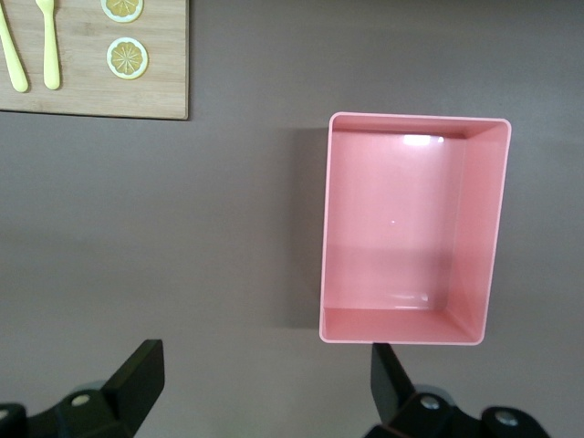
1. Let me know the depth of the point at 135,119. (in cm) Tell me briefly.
Looking through the camera, the point at 135,119 is about 54.3 cm away.
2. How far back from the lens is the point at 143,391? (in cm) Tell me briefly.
The range from the camera to the point at 143,391 is 13.0 cm.
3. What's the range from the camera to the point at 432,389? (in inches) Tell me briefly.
The point at 432,389 has a depth from the camera of 24.6 in.
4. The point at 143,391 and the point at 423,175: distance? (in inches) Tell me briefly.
The Euclidean distance from the point at 143,391 to the point at 423,175 measures 20.7 in.
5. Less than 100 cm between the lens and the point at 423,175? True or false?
true
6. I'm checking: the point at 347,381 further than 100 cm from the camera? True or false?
false
